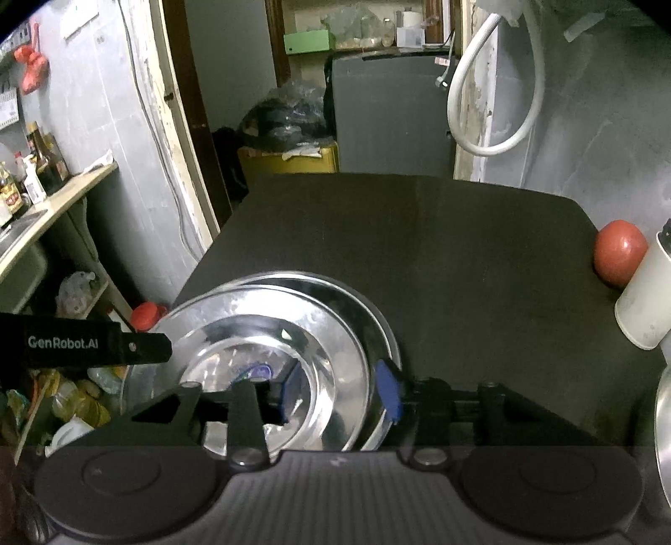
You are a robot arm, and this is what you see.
What depth does the camera see the top plate at [269, 306] at in meters? Answer in JSON.
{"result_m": 0.197}

Say which is nearer to the lens: the spot at pixel [436, 39] or the spot at pixel [248, 399]. Answer in JSON.
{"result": "spot at pixel [248, 399]"}

Any idea how far the top plate at [269, 306] is from the spot at pixel [436, 39] in meters? Answer in JSON.
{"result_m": 1.695}

In terms of depth, which comes first from the camera: the spot at pixel [220, 84] or the spot at pixel [492, 381]? Answer in JSON.
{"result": "spot at pixel [492, 381]"}

For this image, determine the depth of the spot at pixel [504, 235]. (Unit: meters) Answer in JSON.
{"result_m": 0.301}

Range to the spot at pixel [185, 366] in meters? Answer in JSON.
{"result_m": 0.189}

